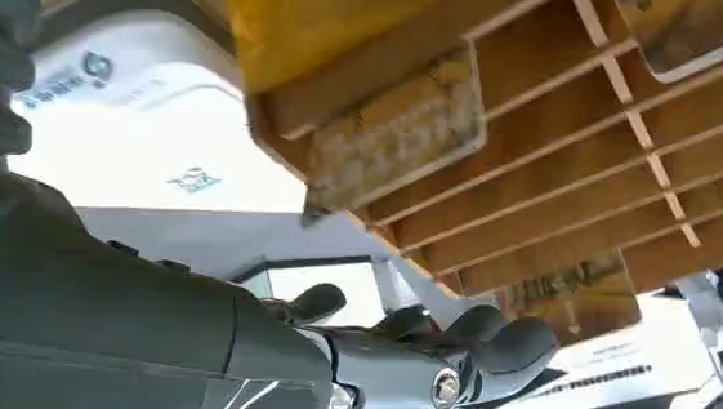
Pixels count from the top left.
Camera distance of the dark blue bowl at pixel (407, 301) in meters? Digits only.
can't see any dark blue bowl
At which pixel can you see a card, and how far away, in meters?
(396, 141), 0.141 m
